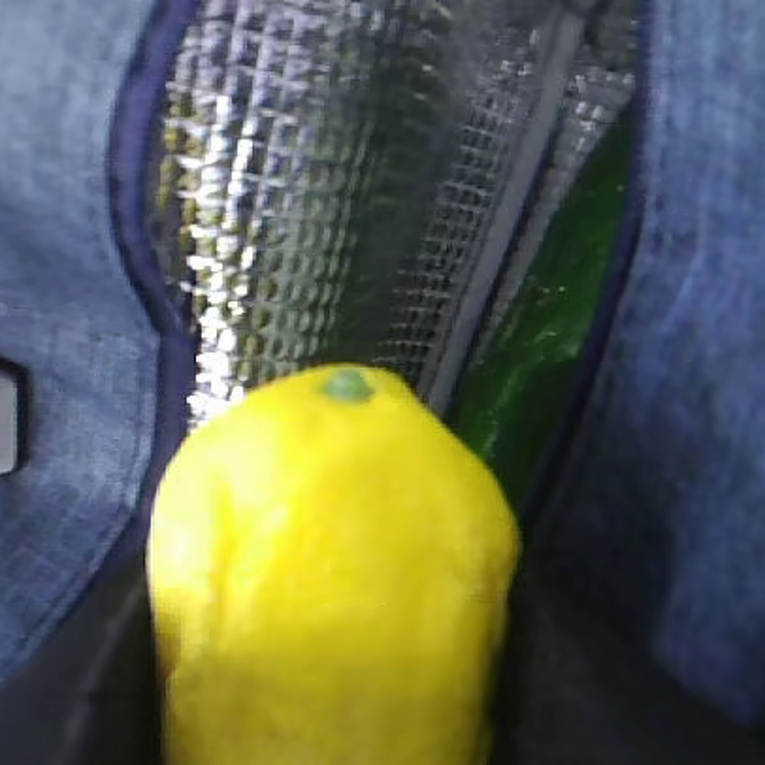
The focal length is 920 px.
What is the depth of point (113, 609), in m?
0.10
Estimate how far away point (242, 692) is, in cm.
9.2
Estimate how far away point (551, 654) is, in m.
0.09
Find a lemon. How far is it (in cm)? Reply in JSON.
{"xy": [336, 541], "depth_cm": 8.9}
